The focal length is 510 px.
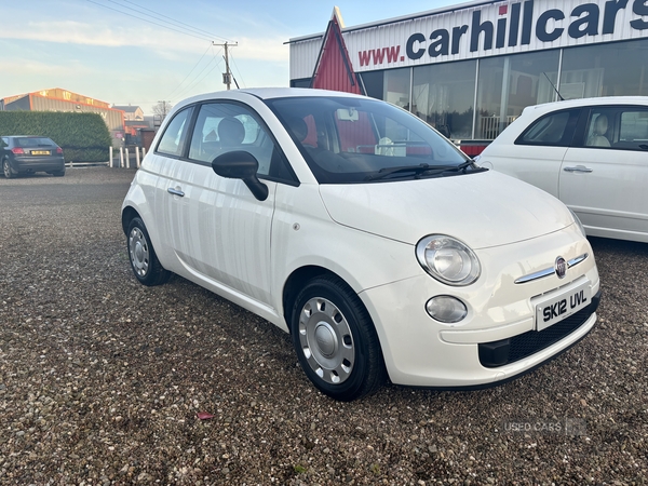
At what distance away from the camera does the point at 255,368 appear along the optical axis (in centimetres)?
312

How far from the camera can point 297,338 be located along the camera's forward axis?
9.41ft

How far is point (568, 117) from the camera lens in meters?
5.59

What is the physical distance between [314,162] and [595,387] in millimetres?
2025

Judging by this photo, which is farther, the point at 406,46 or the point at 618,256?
the point at 406,46

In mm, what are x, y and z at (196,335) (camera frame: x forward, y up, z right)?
(3623, -657, -911)

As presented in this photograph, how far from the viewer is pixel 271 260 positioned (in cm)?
293

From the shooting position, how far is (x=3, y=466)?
2.23 meters

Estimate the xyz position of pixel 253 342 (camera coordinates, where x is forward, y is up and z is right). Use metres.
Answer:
(3.48, -0.68, -0.48)

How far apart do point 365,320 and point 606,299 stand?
2744mm

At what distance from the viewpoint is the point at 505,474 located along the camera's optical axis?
7.18 feet

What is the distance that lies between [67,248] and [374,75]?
10291 millimetres

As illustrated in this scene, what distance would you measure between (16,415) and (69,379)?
1.28 ft

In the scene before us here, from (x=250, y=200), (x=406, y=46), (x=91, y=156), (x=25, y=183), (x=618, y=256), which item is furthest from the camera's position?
(x=91, y=156)

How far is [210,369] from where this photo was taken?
3.12m

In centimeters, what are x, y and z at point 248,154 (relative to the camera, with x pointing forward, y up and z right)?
(295, 51, -43)

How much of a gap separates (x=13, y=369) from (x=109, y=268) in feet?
7.67

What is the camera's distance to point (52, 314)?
4016mm

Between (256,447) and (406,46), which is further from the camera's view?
(406,46)

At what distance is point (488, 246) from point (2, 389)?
2.74 metres

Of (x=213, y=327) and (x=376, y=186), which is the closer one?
(x=376, y=186)

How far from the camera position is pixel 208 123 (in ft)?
12.2

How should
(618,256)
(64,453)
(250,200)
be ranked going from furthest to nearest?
1. (618,256)
2. (250,200)
3. (64,453)
